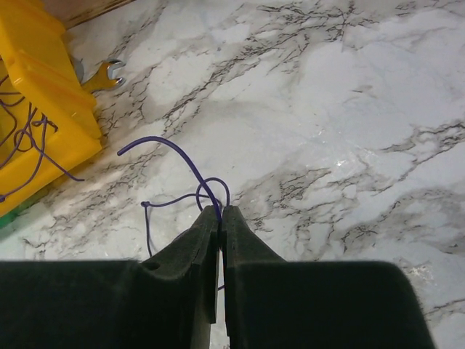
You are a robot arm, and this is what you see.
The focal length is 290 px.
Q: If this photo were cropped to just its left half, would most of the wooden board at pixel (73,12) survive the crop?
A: Yes.
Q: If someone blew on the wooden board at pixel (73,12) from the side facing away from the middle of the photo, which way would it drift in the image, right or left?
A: Right.
